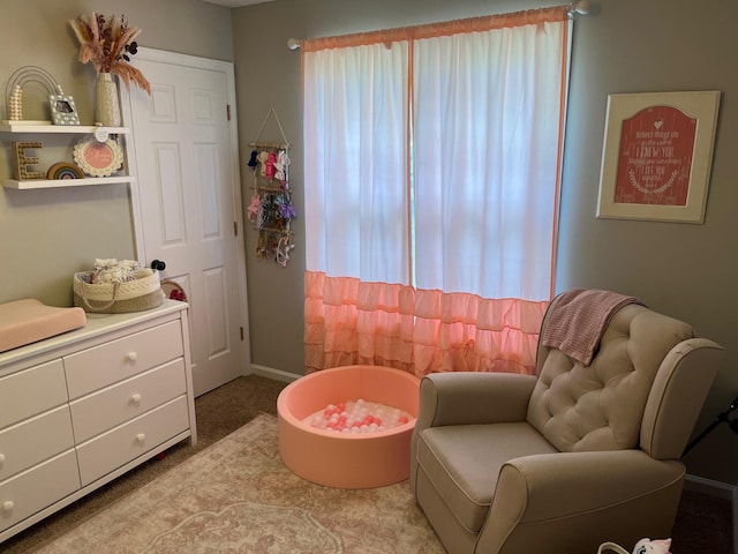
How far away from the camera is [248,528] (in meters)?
2.29

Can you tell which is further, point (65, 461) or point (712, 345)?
point (65, 461)

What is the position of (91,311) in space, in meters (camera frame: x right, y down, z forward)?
(-1.34, 0.16, 2.58)

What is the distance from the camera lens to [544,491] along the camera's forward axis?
1.66 meters

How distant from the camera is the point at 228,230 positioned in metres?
3.58

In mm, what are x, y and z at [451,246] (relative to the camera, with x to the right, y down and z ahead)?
(432, -160, 2789)

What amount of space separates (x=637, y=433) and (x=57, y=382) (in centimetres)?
230

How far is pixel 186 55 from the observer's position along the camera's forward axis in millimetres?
3135

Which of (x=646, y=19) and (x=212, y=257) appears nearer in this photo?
(x=646, y=19)

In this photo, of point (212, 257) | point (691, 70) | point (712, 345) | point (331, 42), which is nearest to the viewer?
point (712, 345)

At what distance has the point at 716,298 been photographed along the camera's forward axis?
2.32 meters

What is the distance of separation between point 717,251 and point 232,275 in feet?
9.17

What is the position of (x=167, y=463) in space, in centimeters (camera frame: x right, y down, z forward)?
(-105, 97, 278)

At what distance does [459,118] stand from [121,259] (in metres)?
1.97

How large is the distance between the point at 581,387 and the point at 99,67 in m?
2.69

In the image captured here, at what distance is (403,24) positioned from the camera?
111 inches

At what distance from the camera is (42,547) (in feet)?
7.16

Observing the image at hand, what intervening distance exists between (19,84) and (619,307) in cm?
276

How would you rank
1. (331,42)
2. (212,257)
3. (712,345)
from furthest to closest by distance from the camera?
(212,257) > (331,42) > (712,345)

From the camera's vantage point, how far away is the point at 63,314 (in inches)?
89.3

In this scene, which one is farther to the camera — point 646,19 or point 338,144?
point 338,144

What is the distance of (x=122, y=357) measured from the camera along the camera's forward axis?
2502mm

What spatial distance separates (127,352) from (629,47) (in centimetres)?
265
